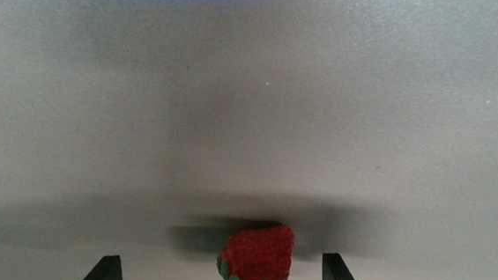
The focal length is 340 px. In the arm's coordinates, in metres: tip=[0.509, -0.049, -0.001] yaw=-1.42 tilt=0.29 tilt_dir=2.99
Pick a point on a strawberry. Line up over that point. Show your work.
Strawberry: pixel (254, 260)
Spot straight below the gripper: (224, 255)
Error right in the image ~ 0.016 m
Error up in the image ~ 0.016 m
Image right, in the arm's axes = (cos(yaw), sin(yaw)) = (cos(-1.42), sin(-1.42)) = (0.150, -0.989)
Image up, in the arm's axes = (-sin(yaw), cos(yaw)) = (0.989, 0.150)
Move = error right * image right + error up * image up = 0.016 * (0.150, -0.989) + 0.016 * (0.989, 0.150) = (0.018, -0.013) m
Goal = tip + move = (0.509, -0.049) + (0.018, -0.013) = (0.527, -0.062) m
Distance to move = sqrt(0.018**2 + (-0.013)**2) = 0.022 m
Lined up before moving (within 0.02 m)? 0.022 >= 0.02, so no
